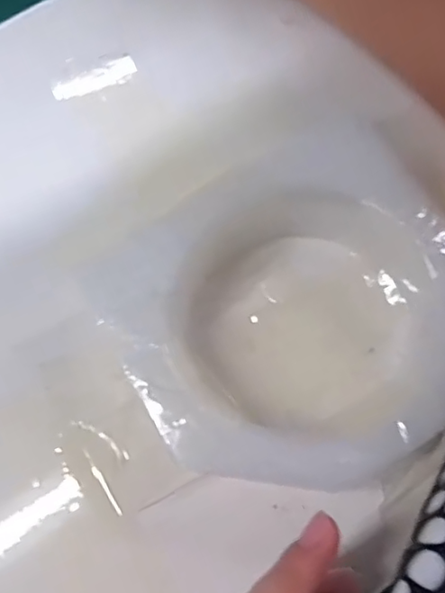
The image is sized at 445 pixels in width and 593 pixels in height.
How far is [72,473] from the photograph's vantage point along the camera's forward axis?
0.249m

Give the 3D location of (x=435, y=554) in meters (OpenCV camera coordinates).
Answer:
(0.058, 0.071, 0.155)

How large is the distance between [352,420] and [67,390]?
128mm

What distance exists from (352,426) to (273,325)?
0.218ft

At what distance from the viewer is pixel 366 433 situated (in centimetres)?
21.6

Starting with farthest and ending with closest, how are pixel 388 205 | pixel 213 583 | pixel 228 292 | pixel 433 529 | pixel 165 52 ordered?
pixel 165 52, pixel 228 292, pixel 388 205, pixel 213 583, pixel 433 529

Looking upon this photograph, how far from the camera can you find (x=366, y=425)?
220 mm

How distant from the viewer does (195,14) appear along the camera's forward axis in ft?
1.081

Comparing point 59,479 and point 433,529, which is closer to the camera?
point 433,529

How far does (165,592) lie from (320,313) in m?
0.138

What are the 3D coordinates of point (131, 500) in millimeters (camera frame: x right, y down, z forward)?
(-38, 87, 240)

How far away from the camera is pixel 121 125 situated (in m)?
0.318

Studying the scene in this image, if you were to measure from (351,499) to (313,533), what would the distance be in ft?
0.240

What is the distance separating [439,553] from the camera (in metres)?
0.155

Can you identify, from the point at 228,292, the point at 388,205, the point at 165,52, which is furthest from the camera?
the point at 165,52

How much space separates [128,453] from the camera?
246mm

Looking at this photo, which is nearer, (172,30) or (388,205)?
(388,205)

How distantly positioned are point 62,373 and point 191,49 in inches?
7.47

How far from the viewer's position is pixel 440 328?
23.1cm

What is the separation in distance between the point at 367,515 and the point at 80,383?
13.8 centimetres

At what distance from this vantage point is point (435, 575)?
15.1 centimetres

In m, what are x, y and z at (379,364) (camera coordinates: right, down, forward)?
(0.070, 0.031, 0.256)
